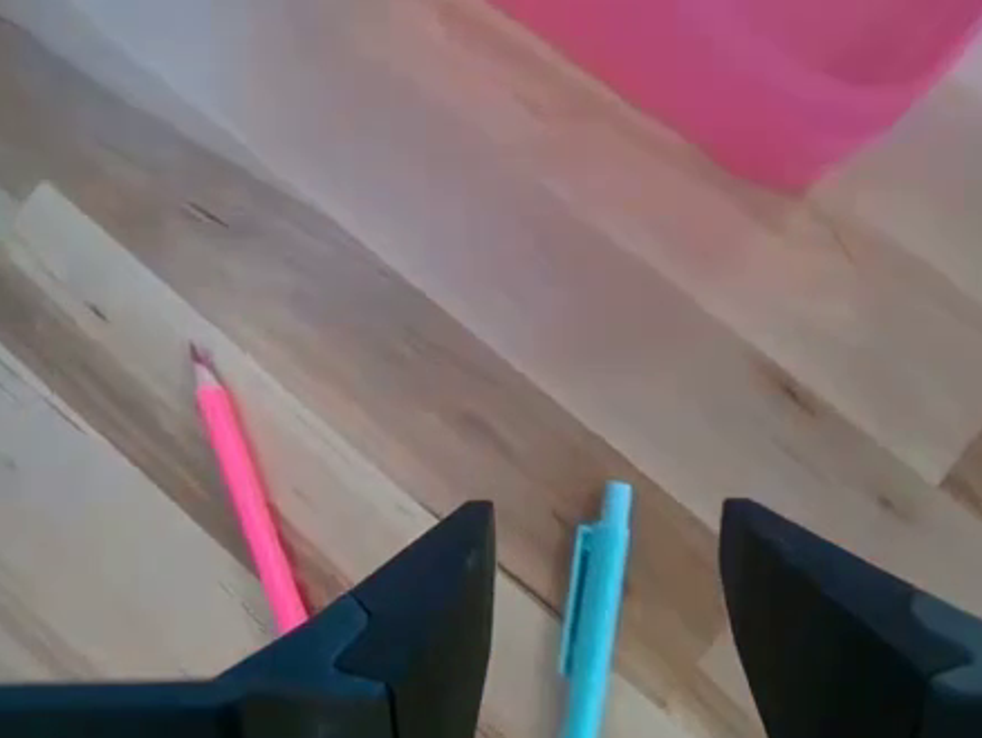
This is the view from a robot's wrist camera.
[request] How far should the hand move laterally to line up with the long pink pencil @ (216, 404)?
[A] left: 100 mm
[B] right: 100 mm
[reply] A
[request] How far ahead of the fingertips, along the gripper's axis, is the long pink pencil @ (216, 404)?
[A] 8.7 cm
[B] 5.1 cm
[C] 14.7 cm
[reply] A
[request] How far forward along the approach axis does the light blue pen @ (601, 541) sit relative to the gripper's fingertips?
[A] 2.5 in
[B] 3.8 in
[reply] A
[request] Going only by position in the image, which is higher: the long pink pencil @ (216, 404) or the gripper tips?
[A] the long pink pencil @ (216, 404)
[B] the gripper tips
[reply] A
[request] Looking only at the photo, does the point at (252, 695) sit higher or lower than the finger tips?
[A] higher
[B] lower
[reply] B
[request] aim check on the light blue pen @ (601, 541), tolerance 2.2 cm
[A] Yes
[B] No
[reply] B
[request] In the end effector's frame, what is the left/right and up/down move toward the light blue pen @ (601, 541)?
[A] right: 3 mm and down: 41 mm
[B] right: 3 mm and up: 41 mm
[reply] A
